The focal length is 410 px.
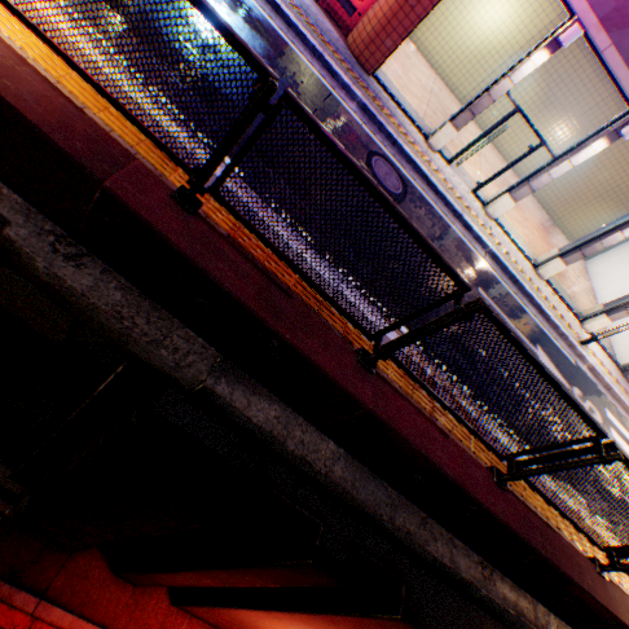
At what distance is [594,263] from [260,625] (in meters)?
21.3

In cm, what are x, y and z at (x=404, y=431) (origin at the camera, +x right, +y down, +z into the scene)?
(90, 117, 419)

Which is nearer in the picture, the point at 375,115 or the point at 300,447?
the point at 300,447

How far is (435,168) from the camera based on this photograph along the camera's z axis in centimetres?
1188

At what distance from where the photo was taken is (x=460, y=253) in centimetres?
1087

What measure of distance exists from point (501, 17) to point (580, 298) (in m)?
11.3

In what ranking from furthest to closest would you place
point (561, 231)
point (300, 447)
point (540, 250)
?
1. point (561, 231)
2. point (540, 250)
3. point (300, 447)

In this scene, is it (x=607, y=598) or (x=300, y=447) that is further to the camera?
(x=607, y=598)

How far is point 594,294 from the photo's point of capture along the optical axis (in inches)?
755

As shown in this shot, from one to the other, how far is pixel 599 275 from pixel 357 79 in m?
15.8

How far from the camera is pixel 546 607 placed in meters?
5.81

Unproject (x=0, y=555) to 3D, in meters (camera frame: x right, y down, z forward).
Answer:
(-5.38, 4.12, 7.02)

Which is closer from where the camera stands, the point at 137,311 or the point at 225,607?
the point at 137,311

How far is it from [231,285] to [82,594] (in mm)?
7572

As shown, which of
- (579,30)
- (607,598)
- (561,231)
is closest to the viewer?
(607,598)

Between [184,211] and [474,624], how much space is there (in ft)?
19.7

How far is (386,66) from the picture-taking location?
519 inches

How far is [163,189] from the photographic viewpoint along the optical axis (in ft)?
11.4

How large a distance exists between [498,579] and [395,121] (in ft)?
34.7

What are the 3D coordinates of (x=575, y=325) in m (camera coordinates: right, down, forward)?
(9.03, 0.36, 14.52)

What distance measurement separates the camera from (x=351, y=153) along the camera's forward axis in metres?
9.15

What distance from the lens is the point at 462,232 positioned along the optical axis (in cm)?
1166

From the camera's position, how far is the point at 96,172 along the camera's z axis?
310 cm
